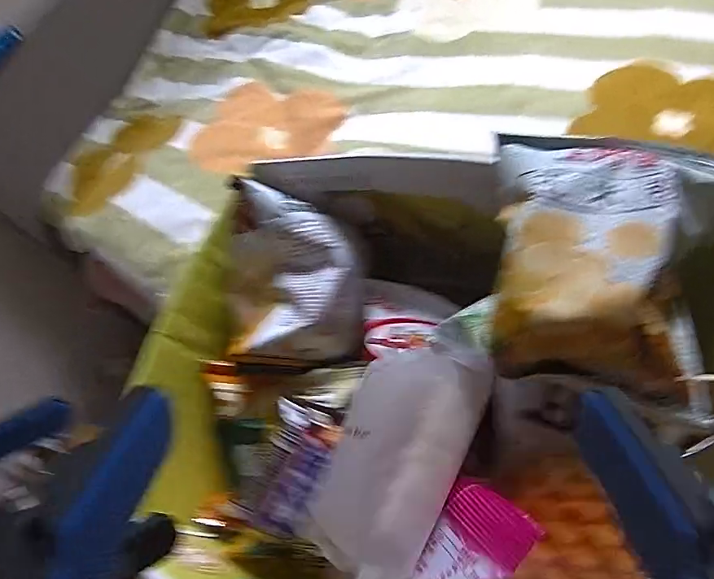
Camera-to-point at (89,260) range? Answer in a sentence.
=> By my estimate, the point at (89,260) is 84.7 centimetres from the camera.
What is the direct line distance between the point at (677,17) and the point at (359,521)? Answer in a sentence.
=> The distance from the point at (677,17) to the point at (359,521) is 83.0 centimetres.
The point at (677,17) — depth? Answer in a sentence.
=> Looking through the camera, the point at (677,17) is about 58.5 centimetres away.
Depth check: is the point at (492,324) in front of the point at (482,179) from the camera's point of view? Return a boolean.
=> true
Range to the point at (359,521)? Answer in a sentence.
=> From the viewpoint of this photo, the point at (359,521) is 17.7 centimetres away.
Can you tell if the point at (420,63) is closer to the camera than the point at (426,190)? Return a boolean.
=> false
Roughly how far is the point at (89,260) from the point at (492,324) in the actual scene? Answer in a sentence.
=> The real-world distance between the point at (89,260) and the point at (492,324) is approximately 87.2 centimetres.
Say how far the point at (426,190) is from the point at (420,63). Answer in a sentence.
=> distance from the point at (426,190) to the point at (420,63) is roughly 60.3 centimetres
